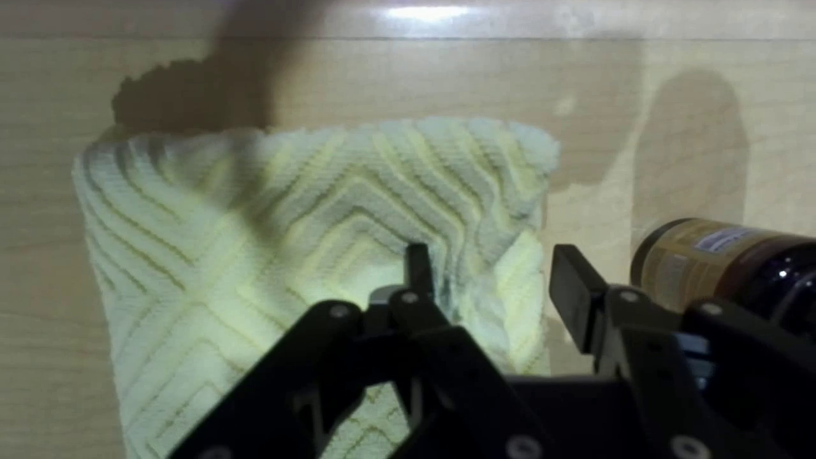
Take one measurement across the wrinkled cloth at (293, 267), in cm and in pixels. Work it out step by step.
Actual span ≈ 15.6 cm
Edges: (103, 305), (543, 219)
Apparent span = √((543 − 103)² + (305 − 219)²) = 448 px
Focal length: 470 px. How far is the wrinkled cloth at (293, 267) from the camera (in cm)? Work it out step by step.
Distance = focal length × actual span ÷ apparent span = 470 × 15.6 ÷ 448 = 16.4 cm
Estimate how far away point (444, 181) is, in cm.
15.4
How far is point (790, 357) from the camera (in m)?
0.10
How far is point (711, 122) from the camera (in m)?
0.19
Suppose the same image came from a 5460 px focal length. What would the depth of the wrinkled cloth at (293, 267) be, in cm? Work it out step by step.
Distance = focal length × actual span ÷ apparent span = 5460 × 15.6 ÷ 448 = 190.1 cm
